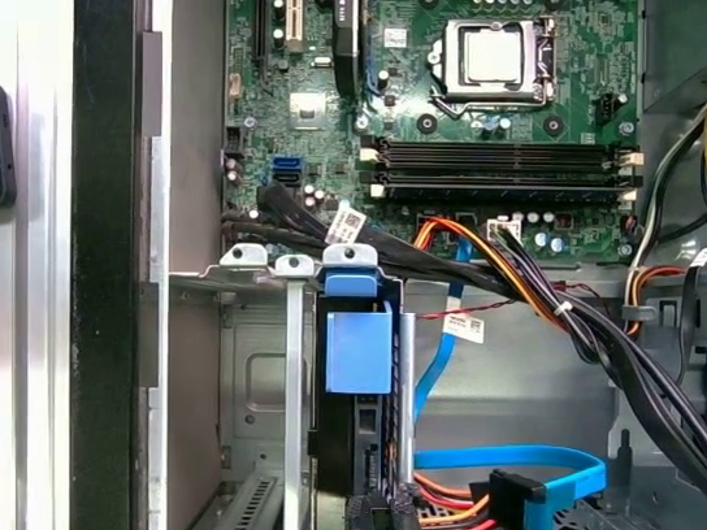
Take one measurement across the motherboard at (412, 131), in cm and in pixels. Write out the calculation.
True span ≈ 24.0 cm
Edges: (226, 131), (636, 131)
Span in the image = 636 - 226 = 410 px
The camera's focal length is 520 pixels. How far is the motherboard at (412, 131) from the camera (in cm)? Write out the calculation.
Depth = focal length × true span / span in the image = 520 × 24.0 / 410 = 30.4 cm
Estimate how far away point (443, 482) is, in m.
0.32
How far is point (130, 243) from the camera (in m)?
0.15
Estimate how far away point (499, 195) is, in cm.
28.8
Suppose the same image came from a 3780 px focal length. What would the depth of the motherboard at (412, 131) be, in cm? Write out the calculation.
Depth = focal length × true span / span in the image = 3780 × 24.0 / 410 = 221.3 cm
